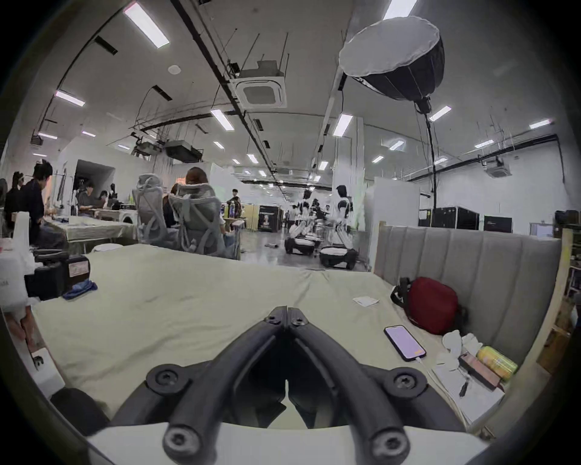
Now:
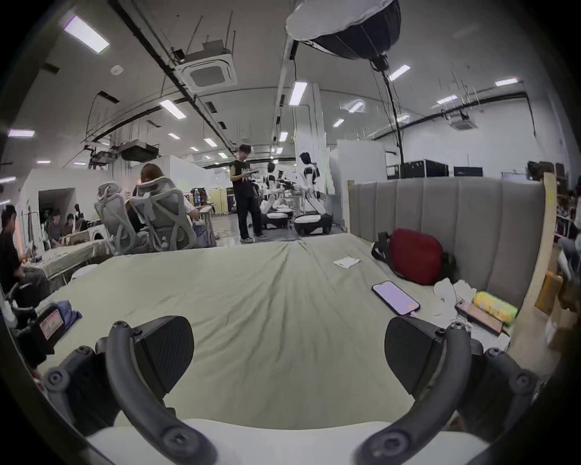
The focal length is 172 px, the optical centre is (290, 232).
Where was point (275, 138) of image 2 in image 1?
[315, 166]
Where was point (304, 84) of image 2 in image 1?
[349, 117]
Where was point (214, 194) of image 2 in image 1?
[247, 209]
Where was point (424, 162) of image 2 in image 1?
[456, 209]
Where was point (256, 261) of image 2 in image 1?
[279, 283]
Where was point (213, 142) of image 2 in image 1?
[255, 159]
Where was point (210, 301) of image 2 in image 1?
[229, 310]
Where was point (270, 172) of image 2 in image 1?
[305, 198]
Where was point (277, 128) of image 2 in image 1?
[318, 156]
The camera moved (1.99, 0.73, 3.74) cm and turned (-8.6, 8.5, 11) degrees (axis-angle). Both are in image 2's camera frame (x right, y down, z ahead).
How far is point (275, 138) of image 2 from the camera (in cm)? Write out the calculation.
Same point in image 1: (315, 166)
Lens distortion: too large to triangulate
Estimated depth ≈ 692.1 cm
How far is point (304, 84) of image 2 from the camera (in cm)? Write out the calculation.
Same point in image 1: (349, 117)
Lens distortion: too large to triangulate
Estimated depth ≈ 303.6 cm
